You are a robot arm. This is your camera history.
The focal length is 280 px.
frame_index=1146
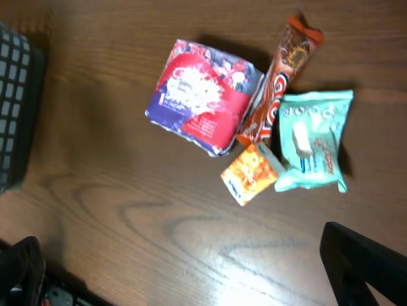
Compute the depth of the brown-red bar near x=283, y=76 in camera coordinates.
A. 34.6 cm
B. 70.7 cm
A. 34.6 cm
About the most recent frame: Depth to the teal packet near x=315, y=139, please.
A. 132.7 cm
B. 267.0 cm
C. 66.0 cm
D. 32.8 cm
D. 32.8 cm
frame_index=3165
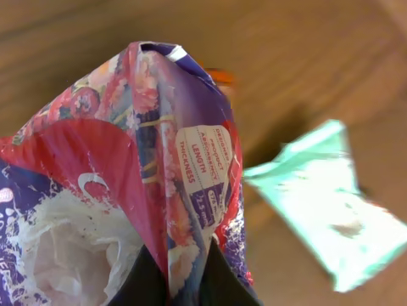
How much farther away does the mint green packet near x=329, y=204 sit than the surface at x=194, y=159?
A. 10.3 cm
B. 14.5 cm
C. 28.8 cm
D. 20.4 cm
B. 14.5 cm
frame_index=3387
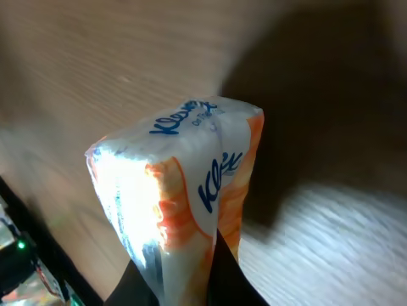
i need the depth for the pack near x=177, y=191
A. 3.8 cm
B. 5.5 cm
B. 5.5 cm
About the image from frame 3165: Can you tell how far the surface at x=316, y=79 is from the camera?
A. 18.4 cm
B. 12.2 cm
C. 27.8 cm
C. 27.8 cm
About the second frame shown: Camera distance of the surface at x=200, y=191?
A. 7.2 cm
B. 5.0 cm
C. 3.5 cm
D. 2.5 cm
A. 7.2 cm
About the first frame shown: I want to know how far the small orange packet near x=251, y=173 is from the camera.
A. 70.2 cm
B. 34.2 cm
B. 34.2 cm
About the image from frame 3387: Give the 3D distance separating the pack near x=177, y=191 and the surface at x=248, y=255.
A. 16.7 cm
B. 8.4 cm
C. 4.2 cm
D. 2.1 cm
B. 8.4 cm
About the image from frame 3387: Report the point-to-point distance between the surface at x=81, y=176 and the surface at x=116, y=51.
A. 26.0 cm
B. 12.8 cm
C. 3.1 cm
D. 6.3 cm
B. 12.8 cm
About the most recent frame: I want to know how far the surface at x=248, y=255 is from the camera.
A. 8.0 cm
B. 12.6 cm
B. 12.6 cm
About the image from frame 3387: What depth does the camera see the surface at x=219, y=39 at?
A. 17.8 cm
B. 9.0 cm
B. 9.0 cm
